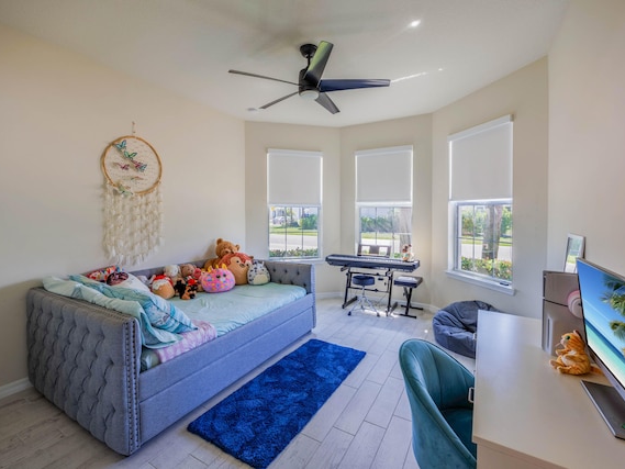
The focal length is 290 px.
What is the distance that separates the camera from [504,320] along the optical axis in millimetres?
1882

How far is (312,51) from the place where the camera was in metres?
2.50

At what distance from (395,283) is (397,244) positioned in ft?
2.36

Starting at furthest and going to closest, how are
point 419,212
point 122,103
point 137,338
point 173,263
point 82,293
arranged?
1. point 419,212
2. point 173,263
3. point 122,103
4. point 82,293
5. point 137,338

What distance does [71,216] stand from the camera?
8.46 ft

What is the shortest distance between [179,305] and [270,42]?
2.52m

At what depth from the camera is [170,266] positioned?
325cm

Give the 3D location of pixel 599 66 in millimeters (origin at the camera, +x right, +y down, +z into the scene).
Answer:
(1434, -842, 1470)

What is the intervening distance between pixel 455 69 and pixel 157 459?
404cm

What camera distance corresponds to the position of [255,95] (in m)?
3.46

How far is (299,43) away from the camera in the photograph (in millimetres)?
2444

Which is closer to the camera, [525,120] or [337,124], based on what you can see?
[525,120]

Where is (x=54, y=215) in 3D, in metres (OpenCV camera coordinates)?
(-2.27, -0.16, 2.47)

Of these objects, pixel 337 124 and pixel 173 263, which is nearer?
pixel 173 263

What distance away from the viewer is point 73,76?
255cm

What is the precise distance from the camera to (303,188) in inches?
186

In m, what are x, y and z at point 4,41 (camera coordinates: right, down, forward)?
(-2.40, -1.51, 2.18)

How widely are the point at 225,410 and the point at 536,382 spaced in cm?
190

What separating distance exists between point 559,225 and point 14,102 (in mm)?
4406

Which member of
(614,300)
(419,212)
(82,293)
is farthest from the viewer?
(419,212)

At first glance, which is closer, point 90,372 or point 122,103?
point 90,372

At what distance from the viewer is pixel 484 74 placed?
3.10 metres

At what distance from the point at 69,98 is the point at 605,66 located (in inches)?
149
